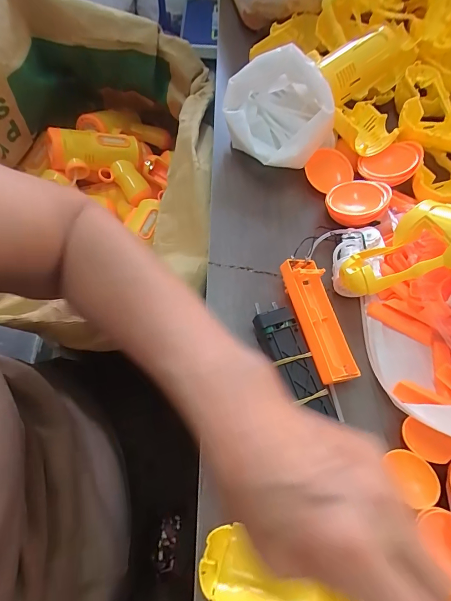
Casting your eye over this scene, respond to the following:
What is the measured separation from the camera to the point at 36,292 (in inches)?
10.13

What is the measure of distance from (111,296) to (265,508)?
0.147m

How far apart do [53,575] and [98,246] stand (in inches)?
8.61

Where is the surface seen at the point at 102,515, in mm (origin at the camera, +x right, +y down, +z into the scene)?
(-101, 176, 290)

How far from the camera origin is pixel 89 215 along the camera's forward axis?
9.78 inches

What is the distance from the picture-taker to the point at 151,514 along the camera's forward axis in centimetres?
39.7

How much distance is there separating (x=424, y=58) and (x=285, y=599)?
569mm

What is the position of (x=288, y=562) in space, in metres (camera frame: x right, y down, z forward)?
(0.025, 0.106, 0.143)

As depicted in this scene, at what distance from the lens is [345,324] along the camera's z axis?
32.7 centimetres

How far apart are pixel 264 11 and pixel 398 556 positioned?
1.997 feet

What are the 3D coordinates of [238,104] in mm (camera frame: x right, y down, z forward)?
(14, -214, 387)

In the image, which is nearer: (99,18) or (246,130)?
(246,130)

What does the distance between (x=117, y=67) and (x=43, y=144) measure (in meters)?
0.169

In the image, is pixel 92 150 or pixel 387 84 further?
pixel 92 150

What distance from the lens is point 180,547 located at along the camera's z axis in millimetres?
433

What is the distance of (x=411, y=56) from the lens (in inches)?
17.29

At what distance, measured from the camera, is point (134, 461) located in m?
0.390

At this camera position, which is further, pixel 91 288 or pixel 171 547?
pixel 171 547

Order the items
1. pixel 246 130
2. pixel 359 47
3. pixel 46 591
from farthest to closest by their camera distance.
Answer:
1. pixel 359 47
2. pixel 246 130
3. pixel 46 591

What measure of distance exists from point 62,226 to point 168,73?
17.88 inches

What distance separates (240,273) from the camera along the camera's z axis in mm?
339

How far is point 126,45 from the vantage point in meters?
0.523

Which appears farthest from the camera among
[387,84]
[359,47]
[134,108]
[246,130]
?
[134,108]
